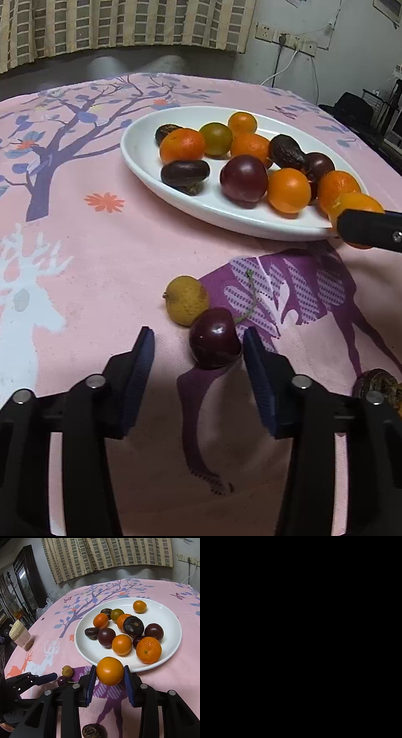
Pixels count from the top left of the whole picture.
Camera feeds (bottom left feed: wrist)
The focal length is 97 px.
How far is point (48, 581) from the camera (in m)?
1.058
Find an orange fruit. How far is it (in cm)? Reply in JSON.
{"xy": [110, 670], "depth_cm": 10.8}
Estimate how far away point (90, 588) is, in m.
0.557
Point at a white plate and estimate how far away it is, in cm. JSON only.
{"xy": [171, 615], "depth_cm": 20.6}
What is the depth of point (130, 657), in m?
0.183
